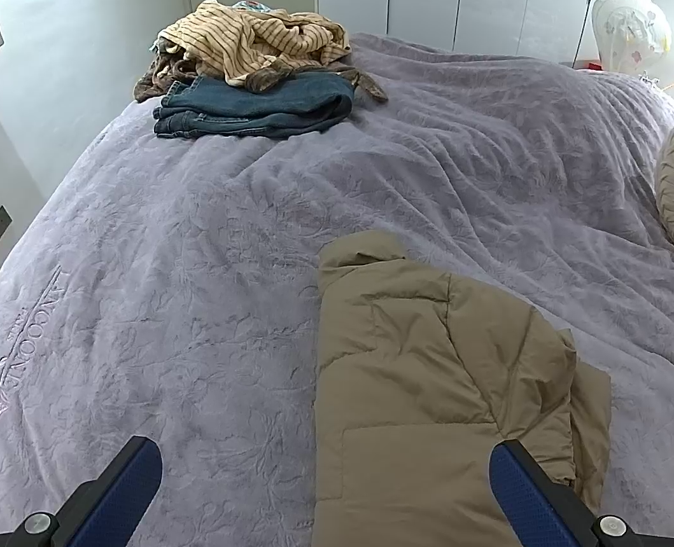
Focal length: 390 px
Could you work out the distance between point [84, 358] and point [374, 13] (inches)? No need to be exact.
84 inches
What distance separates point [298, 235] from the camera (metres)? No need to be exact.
0.55 metres
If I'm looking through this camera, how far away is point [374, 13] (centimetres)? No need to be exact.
182 centimetres
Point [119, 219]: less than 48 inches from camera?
yes
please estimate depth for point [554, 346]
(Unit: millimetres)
321 millimetres
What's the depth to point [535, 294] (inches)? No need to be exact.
21 inches
